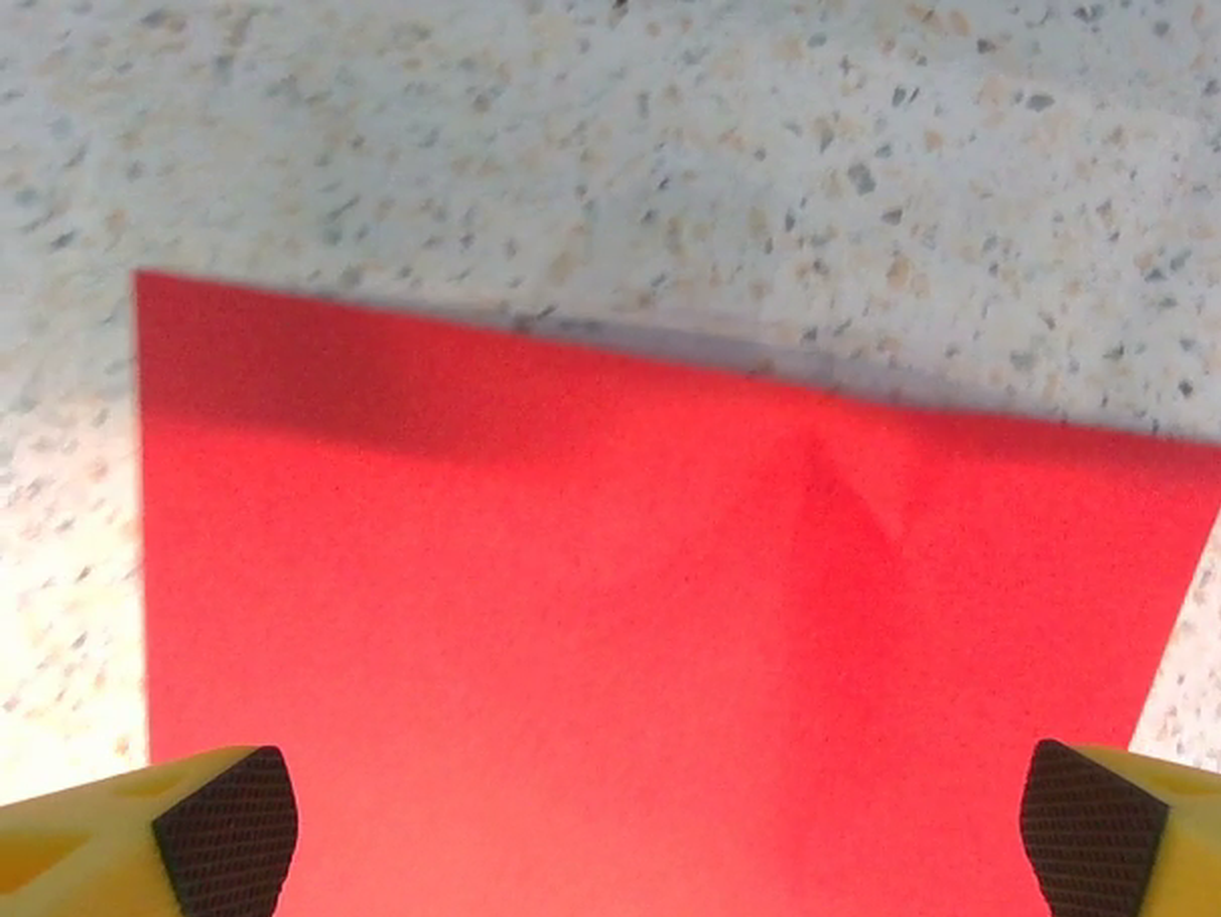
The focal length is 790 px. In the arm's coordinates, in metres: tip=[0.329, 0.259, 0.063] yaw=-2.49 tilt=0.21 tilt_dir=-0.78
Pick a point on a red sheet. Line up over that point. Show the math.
Red sheet: at (637, 664)
Going straight down, the gripper lands at: (665, 610)
Error right in the image: about -0.006 m
Error up in the image: about -0.011 m
Image right, in the arm's axes = (cos(yaw), sin(yaw)) = (cos(-2.49), sin(-2.49)) = (-0.795, -0.606)
Image up, in the arm's axes = (-sin(yaw), cos(yaw)) = (0.606, -0.795)
Move = error right * image right + error up * image up = -0.006 * (-0.795, -0.606) + (-0.011) * (0.606, -0.795) = (-0.002, 0.012) m
New position = tip + move = (0.329, 0.259) + (-0.002, 0.012) = (0.327, 0.271) m
Length of the move = sqrt((-0.002)^2 + 0.012^2) = 0.012 m
Already lined up (within 0.02 m)? 0.012 < 0.02, so yes
